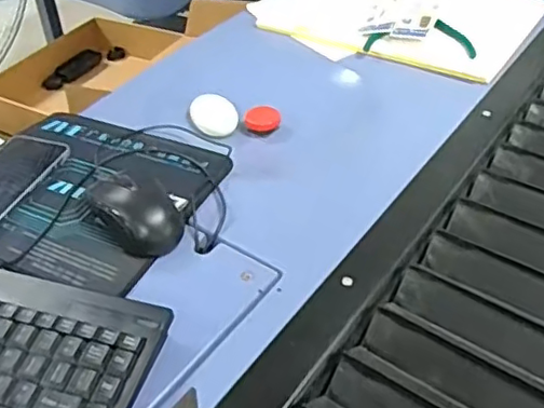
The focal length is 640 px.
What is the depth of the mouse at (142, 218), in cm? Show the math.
Edges: (105, 179), (170, 252)
Real span ≈ 8.5 cm
Span in the image = √((170 - 105)² + (252 - 179)²) = 98 px
Distance = focal length · real span / span in the image = 640 · 8.5 / 98 = 55.5 cm
